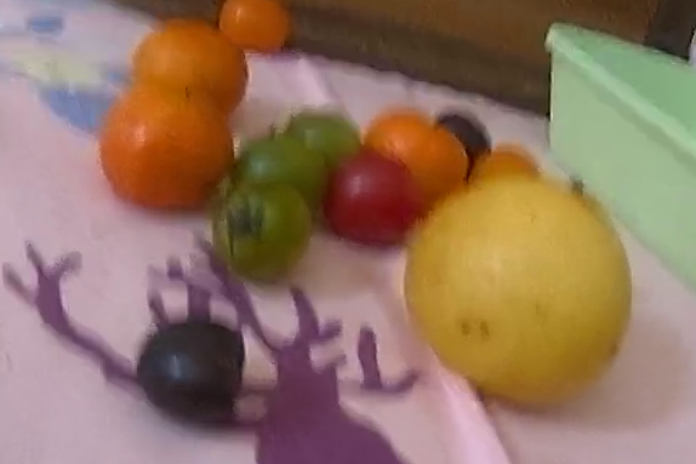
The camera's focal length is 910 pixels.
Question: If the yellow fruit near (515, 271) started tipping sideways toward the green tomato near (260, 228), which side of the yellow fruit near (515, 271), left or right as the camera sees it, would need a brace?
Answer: left

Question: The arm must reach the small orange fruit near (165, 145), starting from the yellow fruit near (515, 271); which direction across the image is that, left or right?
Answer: left

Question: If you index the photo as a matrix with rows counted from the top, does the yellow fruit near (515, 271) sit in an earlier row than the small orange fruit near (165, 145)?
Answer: no

